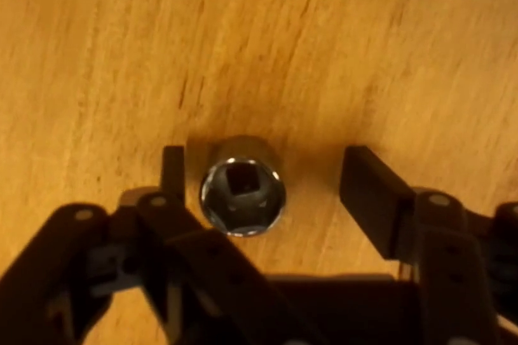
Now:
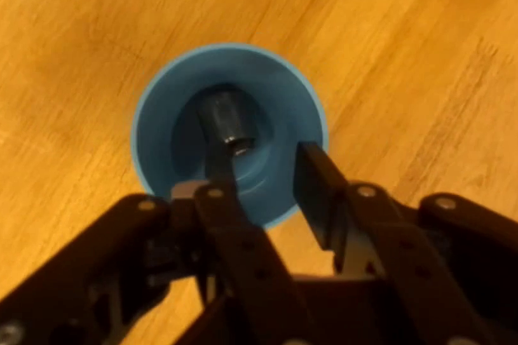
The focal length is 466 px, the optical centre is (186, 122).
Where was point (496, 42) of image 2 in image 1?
out of view
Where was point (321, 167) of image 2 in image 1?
on the gripper
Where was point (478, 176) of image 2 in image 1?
out of view
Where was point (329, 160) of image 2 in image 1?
on the gripper
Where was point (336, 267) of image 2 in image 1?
on the gripper
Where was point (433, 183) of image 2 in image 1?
out of view
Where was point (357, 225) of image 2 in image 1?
on the gripper
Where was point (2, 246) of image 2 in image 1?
[23, 130]
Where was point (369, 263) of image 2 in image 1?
on the gripper
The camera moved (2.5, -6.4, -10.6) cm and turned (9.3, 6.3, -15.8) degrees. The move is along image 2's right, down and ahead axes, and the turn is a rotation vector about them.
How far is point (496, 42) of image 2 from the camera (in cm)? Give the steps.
Same point in image 1: out of view, so can't triangulate
Depth ≈ 26.5 cm
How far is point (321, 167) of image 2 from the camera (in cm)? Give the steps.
Same point in image 1: it moves with the camera, so can't triangulate
Depth ≈ 14.8 cm
